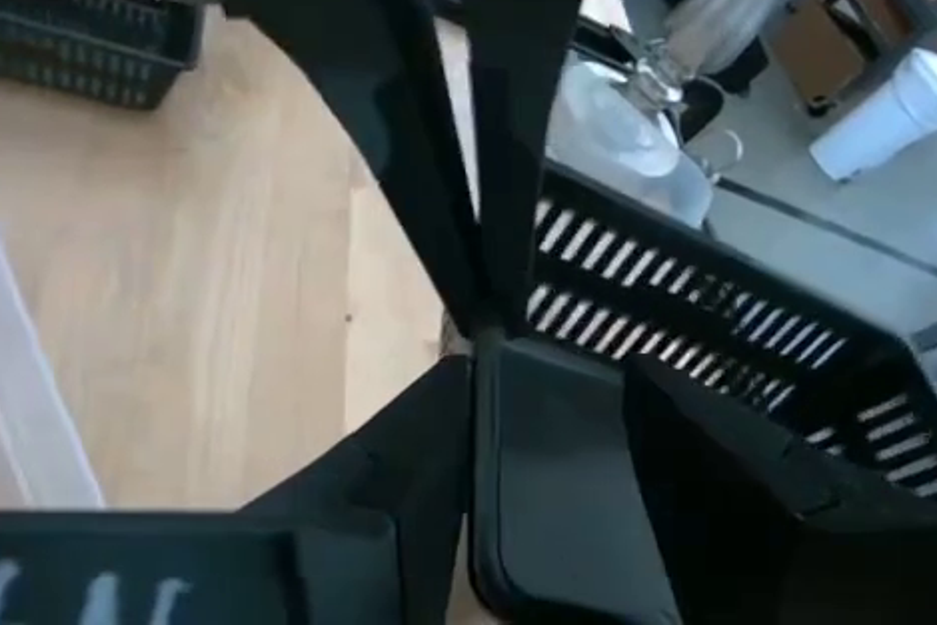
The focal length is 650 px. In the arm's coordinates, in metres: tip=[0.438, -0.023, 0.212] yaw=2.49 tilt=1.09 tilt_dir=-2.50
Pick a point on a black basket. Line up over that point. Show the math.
Black basket: pixel (102, 44)
Where the gripper would land: (264, 602)
Error right in the picture ≈ -0.132 m
Error up in the picture ≈ 0.211 m
Picture right, in the arm's axes = (cos(yaw), sin(yaw)) = (cos(2.49), sin(2.49)) = (-0.795, 0.606)
Picture up, in the arm's axes = (-sin(yaw), cos(yaw)) = (-0.606, -0.795)
Move = error right · picture right + error up · picture up = -0.132 · (-0.795, 0.606) + 0.211 · (-0.606, -0.795) = (-0.023, -0.248) m
Target = tip + move = (0.438, -0.023) + (-0.023, -0.248) = (0.415, -0.271) m
Distance to move = √((-0.023)² + (-0.248)²) = 0.249 m
Lined up to begin with (within 0.02 m)? 0.249 ≥ 0.02, so no
